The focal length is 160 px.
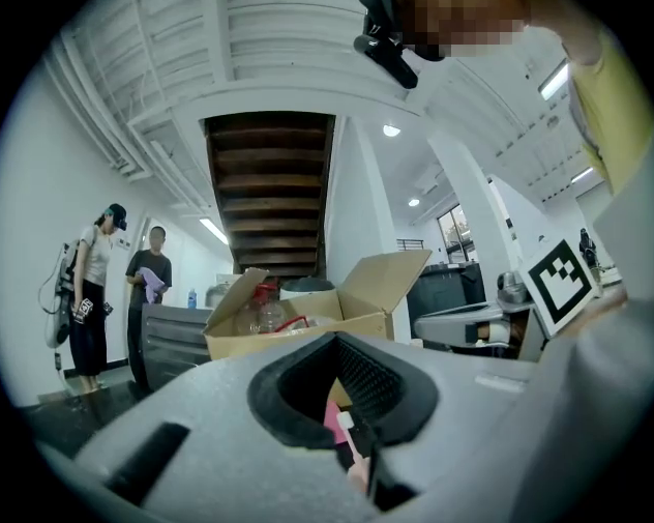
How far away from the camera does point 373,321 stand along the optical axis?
0.398m

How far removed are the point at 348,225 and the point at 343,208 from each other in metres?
0.260

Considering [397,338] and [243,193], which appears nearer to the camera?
[397,338]

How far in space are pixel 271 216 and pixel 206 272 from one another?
242.6cm

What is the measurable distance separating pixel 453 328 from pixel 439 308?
2.941ft

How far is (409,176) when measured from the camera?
473.0 cm

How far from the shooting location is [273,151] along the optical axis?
1361 mm

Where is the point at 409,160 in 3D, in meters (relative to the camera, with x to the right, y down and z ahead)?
(2.564, -3.180, 4.011)

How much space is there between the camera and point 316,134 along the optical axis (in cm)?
126.0

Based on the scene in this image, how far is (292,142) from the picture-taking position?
4.388 feet

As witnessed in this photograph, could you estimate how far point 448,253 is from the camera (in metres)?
6.620

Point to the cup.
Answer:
[355,472]

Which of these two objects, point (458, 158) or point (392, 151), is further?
point (392, 151)

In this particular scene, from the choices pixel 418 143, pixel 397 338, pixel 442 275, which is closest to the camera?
pixel 397 338

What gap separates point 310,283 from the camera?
1.351 m

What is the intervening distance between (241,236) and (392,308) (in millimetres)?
2150

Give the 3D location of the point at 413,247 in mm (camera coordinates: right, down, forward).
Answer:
(4494, -746, 7472)

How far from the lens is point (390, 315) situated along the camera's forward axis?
0.691m
